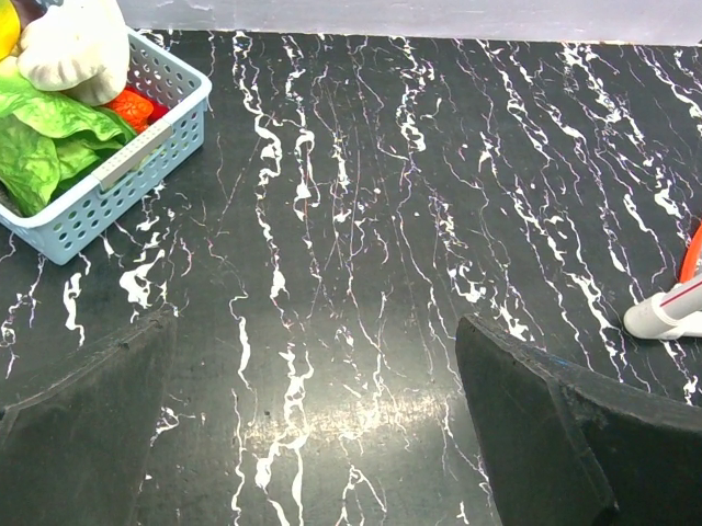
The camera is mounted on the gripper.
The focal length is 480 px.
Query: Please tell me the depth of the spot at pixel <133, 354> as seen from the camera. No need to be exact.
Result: 114 mm.
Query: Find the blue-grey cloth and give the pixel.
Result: Not in view.
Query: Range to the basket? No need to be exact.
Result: 377 mm.
